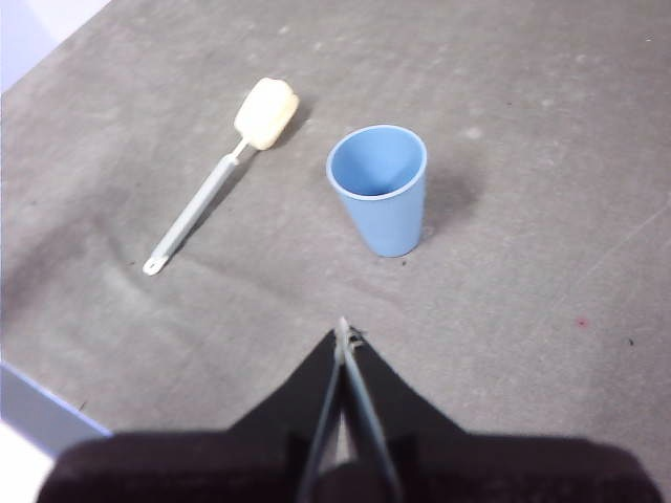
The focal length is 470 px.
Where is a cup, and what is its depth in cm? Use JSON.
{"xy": [375, 167], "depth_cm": 43.7}
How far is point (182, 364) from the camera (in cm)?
44.5
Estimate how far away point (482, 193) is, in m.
0.479
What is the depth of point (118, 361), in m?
0.461
